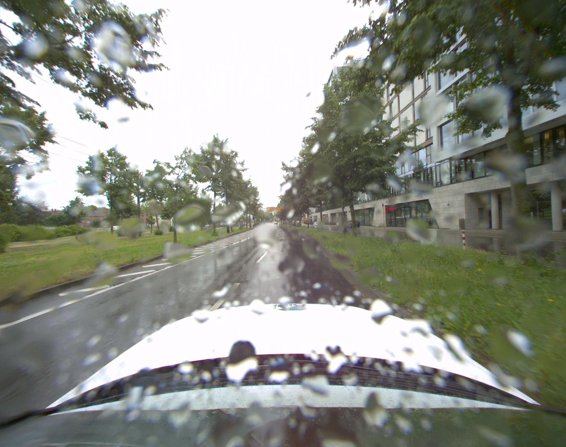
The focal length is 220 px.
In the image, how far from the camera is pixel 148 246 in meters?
14.8

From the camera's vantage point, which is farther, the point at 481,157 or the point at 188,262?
the point at 481,157

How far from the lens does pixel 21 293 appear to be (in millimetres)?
4752

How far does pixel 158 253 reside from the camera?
10532 millimetres

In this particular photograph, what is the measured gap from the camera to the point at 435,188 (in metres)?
24.6

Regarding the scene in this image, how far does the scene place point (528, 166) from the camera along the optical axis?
15546 mm

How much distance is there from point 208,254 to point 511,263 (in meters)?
10.9

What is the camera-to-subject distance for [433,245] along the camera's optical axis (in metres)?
8.09

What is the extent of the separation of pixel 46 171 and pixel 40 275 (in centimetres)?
1636

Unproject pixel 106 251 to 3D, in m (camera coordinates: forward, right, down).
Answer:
(13.06, -10.43, 1.66)

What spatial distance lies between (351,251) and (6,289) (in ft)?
32.0

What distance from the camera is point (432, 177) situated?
83.6 ft

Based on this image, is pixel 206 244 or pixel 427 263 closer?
pixel 427 263

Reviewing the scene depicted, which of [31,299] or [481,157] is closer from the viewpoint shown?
[31,299]

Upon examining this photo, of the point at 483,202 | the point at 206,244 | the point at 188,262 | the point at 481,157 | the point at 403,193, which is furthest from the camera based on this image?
the point at 403,193

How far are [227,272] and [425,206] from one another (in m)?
28.4

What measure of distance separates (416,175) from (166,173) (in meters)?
30.0

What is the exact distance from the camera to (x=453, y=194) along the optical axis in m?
22.2

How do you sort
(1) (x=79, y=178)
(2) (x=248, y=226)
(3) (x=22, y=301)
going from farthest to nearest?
(2) (x=248, y=226)
(1) (x=79, y=178)
(3) (x=22, y=301)

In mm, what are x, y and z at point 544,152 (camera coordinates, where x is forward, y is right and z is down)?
(14997, 18259, -4859)

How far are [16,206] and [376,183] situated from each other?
3875cm

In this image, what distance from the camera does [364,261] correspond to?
6213 millimetres

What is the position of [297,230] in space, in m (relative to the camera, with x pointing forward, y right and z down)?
(37.34, 2.58, 1.11)
